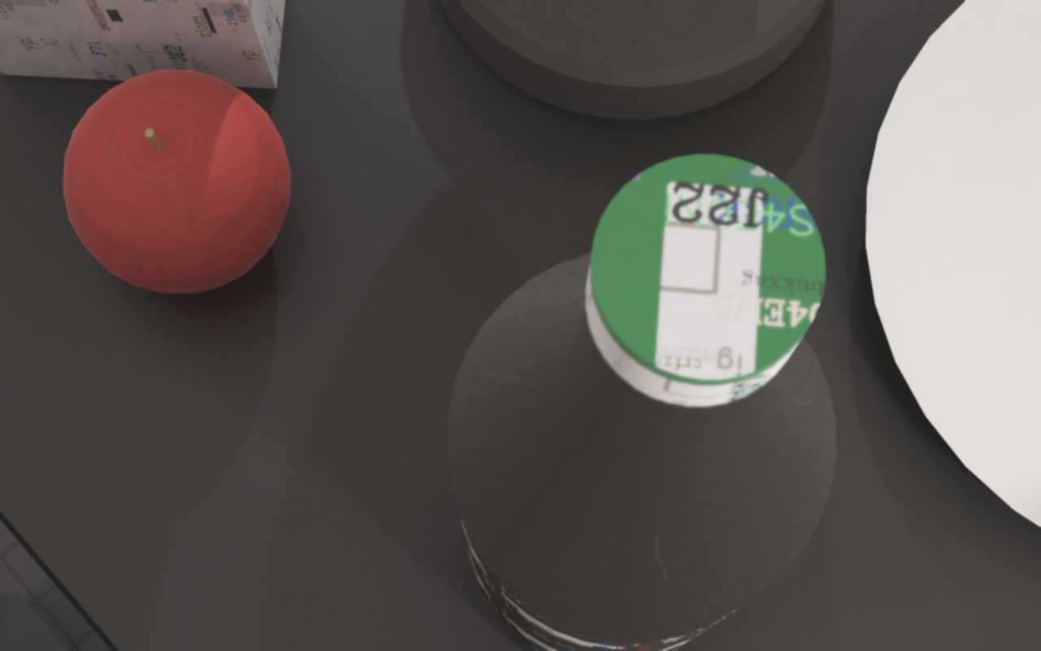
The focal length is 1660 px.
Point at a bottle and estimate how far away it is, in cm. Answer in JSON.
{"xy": [649, 417], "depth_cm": 23.9}
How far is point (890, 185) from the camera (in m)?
0.512
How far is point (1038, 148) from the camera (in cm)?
53.2
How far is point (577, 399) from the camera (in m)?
0.265
